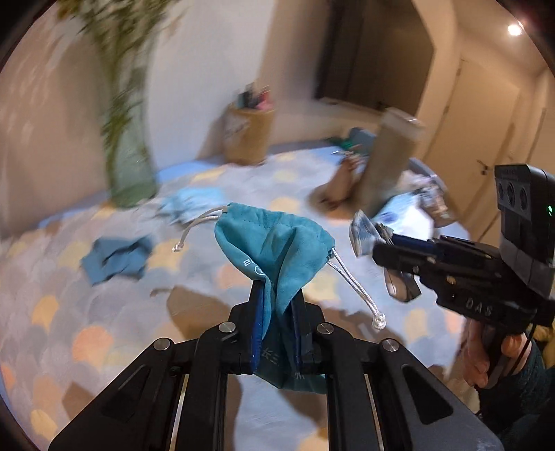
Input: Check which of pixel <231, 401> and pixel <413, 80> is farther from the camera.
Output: Pixel <413, 80>.
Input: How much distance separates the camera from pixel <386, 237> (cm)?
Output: 15.4 centimetres.
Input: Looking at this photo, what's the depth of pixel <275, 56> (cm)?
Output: 35.3 centimetres.
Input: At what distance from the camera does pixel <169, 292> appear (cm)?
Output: 19.4 centimetres.
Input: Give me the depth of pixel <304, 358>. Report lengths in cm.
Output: 6.3 centimetres.
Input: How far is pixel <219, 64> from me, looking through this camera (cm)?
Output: 29.9 centimetres.
